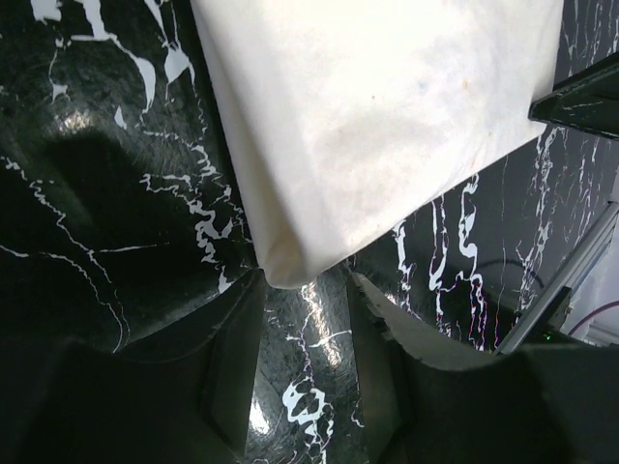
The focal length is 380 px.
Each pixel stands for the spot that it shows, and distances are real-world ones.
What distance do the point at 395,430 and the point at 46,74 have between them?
0.397 feet

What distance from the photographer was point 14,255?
104 mm

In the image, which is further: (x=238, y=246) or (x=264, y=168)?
(x=238, y=246)

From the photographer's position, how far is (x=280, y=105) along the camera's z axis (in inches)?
5.03

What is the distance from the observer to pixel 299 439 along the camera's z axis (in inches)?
8.58

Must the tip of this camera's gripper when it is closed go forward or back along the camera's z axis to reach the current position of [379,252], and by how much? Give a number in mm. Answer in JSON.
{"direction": "forward", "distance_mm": 67}

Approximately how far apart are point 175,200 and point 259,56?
55 mm

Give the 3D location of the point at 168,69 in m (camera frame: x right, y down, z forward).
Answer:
(-0.044, -0.052, 0.116)

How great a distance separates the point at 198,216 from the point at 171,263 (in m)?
0.019

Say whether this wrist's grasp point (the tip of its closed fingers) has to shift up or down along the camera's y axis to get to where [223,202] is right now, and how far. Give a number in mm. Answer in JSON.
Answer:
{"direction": "up", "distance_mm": 32}

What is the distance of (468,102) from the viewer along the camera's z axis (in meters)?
0.200

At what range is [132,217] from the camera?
12.1 cm

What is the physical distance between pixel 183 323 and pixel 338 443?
0.657 feet

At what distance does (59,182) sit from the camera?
106 millimetres

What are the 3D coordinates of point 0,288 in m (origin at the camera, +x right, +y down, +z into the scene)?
(-0.086, 0.015, 0.104)

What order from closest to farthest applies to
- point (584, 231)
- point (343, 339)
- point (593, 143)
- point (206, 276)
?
point (206, 276) → point (343, 339) → point (593, 143) → point (584, 231)

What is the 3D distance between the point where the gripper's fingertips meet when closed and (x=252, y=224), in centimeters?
3.1

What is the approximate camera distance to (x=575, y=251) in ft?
1.777

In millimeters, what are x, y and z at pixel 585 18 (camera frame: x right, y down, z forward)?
(227, -180, 309)

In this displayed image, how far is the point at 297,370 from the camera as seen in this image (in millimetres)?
198

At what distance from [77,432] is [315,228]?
0.106 meters

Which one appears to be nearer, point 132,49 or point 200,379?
point 200,379

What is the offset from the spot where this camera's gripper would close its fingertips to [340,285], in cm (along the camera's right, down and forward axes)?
(1.8, 0.7, 5.2)

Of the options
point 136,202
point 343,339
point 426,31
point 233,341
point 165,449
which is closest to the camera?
point 165,449

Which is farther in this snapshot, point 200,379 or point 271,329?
point 271,329

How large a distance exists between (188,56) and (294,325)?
126mm

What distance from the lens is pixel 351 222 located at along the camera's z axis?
0.151m
